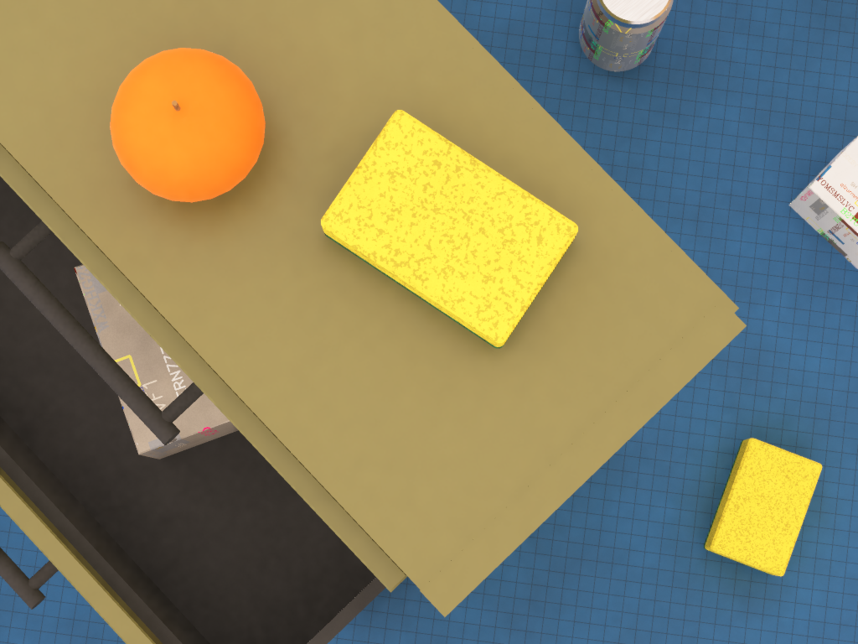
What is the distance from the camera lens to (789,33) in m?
1.49

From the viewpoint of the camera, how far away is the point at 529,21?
1.50 m

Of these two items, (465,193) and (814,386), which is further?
(814,386)

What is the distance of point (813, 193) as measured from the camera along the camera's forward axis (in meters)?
1.40

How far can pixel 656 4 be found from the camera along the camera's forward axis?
1351 millimetres

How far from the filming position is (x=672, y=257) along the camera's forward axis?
0.84 m

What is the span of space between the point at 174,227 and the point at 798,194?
0.77 meters

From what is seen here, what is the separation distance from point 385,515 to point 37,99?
0.872ft

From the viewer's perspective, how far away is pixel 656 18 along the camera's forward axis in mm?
1354

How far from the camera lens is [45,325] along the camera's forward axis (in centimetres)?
107.6

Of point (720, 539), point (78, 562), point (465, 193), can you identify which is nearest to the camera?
point (465, 193)

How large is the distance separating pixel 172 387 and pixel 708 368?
60.6cm

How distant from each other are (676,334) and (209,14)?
0.914 ft

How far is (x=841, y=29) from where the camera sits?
1494mm

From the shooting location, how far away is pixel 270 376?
0.83 metres

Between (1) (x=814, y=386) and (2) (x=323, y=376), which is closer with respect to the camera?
(2) (x=323, y=376)

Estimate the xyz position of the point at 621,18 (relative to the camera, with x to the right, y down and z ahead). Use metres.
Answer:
(0.151, -0.239, 1.350)

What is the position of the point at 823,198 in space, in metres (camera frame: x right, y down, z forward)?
(0.320, -0.100, 1.395)

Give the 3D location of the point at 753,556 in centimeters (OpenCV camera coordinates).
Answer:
(26.5, 19.1, 140.3)

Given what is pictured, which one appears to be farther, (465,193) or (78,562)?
(78,562)

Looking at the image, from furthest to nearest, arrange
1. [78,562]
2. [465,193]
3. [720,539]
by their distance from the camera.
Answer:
[720,539]
[78,562]
[465,193]

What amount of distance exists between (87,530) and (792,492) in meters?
0.64

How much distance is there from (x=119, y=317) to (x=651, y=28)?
0.56 meters
